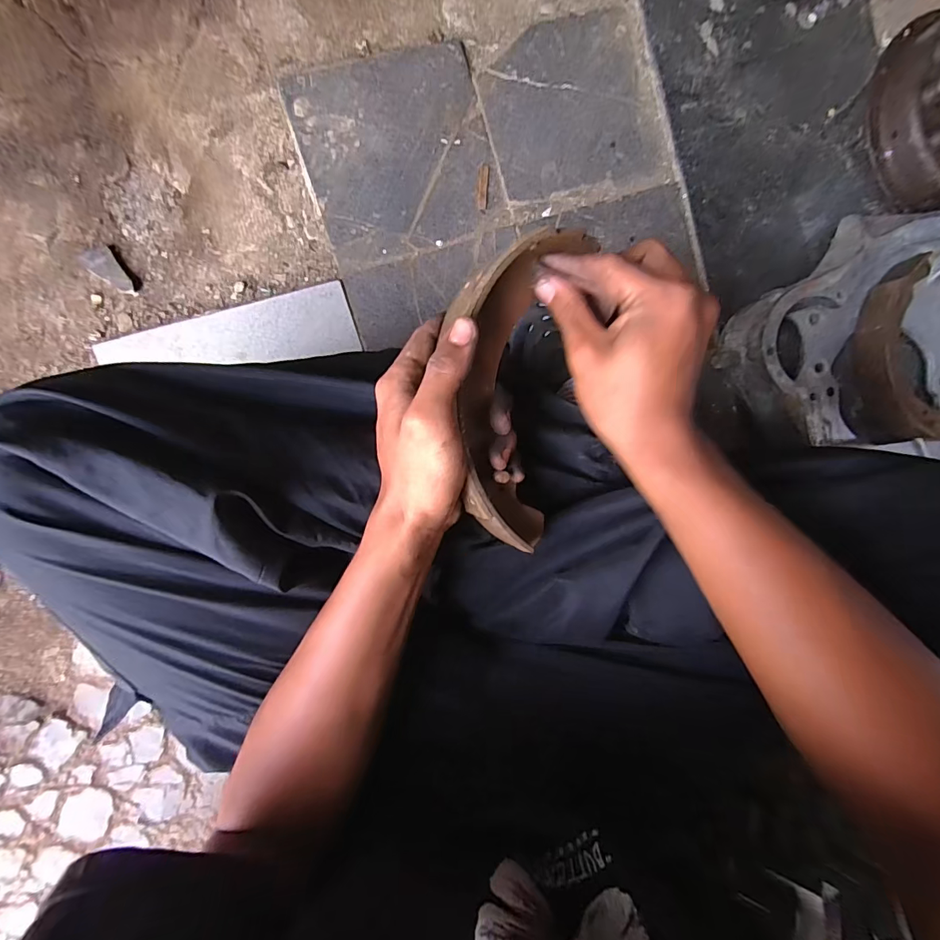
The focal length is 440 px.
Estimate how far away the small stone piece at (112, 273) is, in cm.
45.5
